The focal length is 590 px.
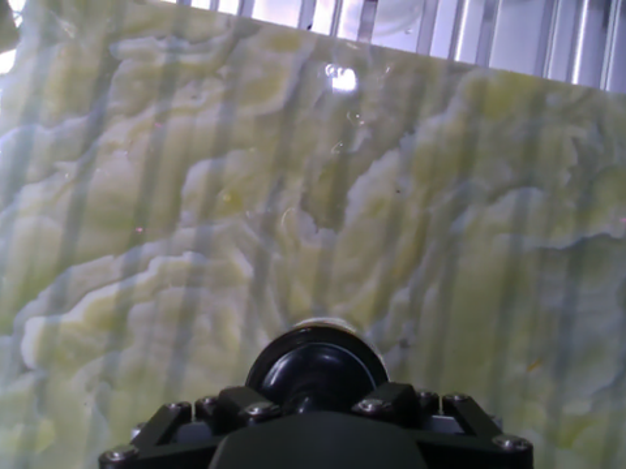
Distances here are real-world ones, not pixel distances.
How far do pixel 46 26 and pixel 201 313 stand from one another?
20.9 centimetres

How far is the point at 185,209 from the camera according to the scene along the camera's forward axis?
0.378 metres

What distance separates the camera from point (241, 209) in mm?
379

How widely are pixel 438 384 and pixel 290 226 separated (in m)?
0.139

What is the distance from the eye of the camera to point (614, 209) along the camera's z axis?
1.265 feet

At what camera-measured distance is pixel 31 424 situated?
36.7 centimetres

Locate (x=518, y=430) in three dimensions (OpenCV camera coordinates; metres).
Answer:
(0.131, 0.125, 0.375)

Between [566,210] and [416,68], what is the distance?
0.136 m

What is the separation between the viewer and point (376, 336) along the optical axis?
37.7 centimetres

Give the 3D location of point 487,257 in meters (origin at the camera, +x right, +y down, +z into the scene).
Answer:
(0.113, 0.015, 0.381)

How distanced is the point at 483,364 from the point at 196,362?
0.182 meters

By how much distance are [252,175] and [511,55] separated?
19.1cm

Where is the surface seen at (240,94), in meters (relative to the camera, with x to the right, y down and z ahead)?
(-0.047, -0.091, 0.384)

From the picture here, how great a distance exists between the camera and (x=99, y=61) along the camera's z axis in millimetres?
382

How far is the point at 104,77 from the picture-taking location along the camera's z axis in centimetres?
38.2

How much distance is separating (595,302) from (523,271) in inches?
2.00

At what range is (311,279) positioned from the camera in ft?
1.239

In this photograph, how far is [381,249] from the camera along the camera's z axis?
0.380 meters
